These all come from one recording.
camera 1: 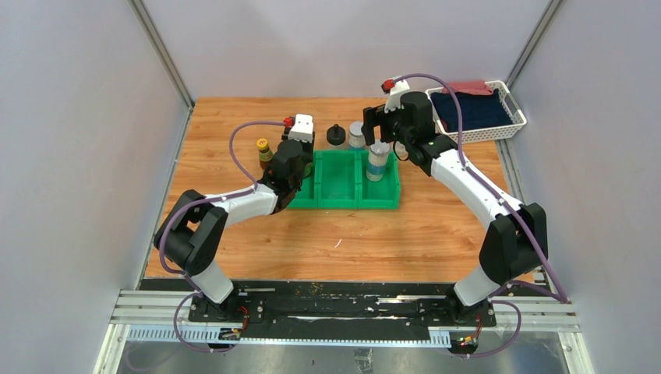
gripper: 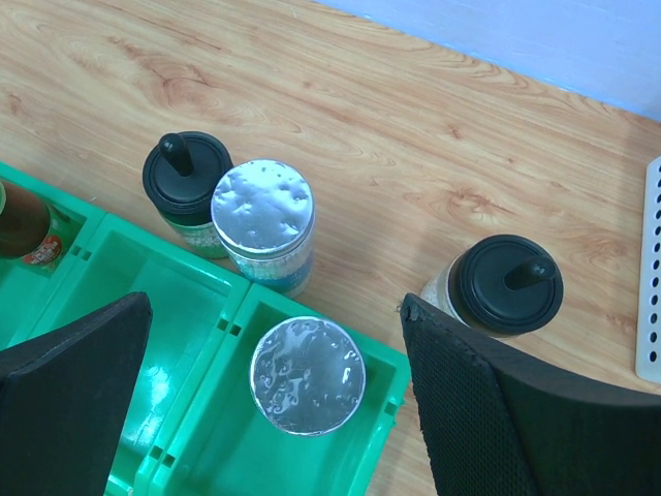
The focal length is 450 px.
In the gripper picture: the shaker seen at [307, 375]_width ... 2.2 inches
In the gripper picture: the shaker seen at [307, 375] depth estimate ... 8.5 inches
